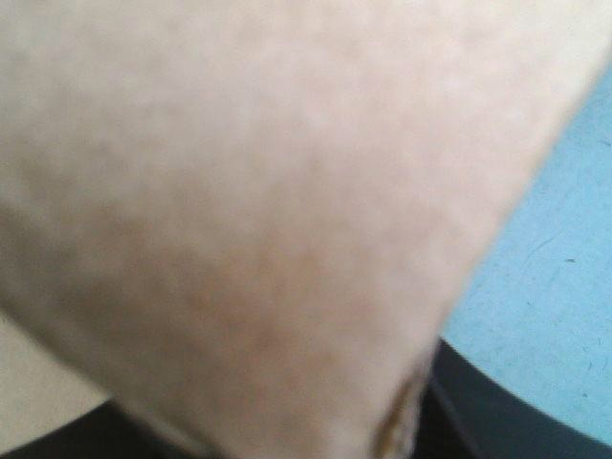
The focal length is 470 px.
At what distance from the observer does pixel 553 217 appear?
215 mm

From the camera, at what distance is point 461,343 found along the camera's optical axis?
0.698ft

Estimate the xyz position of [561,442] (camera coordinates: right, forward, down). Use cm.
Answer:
(3.4, 6.3, 3.1)

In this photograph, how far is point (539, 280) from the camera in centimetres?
21.3

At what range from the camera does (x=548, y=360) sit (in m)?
0.209

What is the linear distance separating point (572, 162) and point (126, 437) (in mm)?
217

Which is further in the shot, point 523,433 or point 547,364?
point 547,364

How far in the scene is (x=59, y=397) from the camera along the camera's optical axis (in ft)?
0.736

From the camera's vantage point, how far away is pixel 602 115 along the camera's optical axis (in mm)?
217

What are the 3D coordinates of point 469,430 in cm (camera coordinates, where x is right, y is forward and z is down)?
(2.3, 6.6, 3.1)

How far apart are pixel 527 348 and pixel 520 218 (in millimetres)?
58

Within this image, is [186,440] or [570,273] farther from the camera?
[570,273]

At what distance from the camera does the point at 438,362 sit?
8.8cm

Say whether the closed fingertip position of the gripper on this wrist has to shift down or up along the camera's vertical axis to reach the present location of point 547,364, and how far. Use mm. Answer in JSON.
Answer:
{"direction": "down", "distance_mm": 37}

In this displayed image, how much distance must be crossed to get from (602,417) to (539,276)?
6.5 centimetres

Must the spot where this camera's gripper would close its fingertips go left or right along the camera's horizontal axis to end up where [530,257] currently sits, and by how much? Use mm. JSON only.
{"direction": "right", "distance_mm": 100}

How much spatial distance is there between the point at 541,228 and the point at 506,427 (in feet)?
0.555

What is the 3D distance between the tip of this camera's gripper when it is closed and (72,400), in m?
0.161

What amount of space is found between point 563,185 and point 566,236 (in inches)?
0.92

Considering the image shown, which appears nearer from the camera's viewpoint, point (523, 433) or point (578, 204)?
point (523, 433)

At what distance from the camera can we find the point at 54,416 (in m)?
0.224

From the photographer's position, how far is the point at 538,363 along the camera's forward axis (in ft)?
0.687

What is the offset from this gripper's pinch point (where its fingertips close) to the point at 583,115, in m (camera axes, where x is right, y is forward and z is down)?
(0.126, 0.096, -0.074)

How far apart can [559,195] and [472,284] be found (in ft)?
0.185

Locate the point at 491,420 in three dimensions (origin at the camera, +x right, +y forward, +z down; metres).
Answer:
(0.027, 0.069, 0.031)
